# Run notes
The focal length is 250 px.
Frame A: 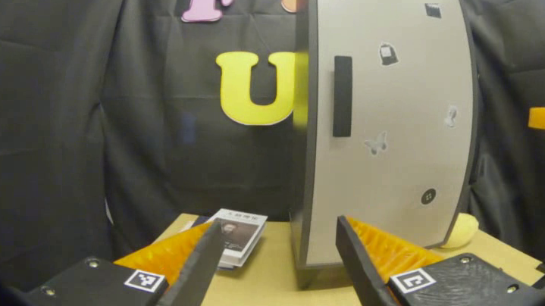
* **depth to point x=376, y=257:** 0.107 metres
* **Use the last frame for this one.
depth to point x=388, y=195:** 0.453 metres
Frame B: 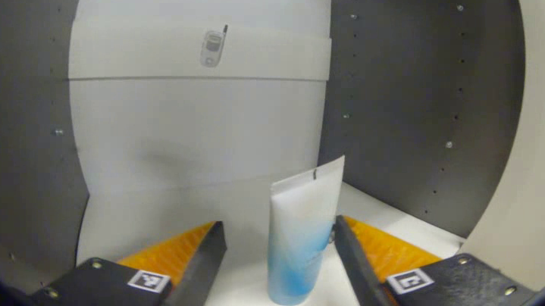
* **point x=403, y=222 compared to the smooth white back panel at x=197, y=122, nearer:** Point x=403, y=222
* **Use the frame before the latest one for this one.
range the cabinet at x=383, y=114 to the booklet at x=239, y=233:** 0.546 metres
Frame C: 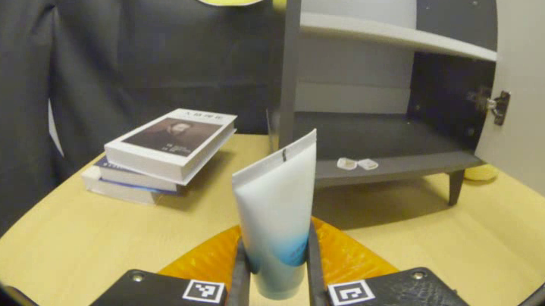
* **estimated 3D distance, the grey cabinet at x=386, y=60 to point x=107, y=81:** 0.628 metres
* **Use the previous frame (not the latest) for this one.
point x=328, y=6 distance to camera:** 0.313 metres
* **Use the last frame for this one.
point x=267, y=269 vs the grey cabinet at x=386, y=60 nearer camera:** Point x=267, y=269
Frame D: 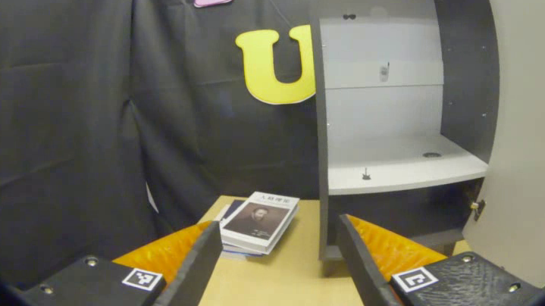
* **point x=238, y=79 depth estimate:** 0.835 metres
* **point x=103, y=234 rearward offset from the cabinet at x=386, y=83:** 0.230 metres
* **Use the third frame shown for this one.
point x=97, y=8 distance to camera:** 0.407 metres
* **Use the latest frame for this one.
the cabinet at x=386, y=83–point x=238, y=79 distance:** 0.516 metres
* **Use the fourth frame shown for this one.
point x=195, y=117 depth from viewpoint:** 0.933 metres
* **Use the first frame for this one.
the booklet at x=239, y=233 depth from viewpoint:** 0.694 metres
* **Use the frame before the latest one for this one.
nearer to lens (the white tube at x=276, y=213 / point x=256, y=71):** The white tube at x=276, y=213
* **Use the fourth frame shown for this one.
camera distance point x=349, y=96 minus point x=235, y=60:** -0.190 metres
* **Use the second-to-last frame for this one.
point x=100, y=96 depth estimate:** 0.499 metres
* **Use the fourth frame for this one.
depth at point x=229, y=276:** 0.612 metres
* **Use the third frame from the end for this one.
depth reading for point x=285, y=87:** 0.338 metres
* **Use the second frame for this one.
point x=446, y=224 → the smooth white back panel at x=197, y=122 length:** 0.336 metres
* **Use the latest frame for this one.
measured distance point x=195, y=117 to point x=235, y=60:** 0.305 metres
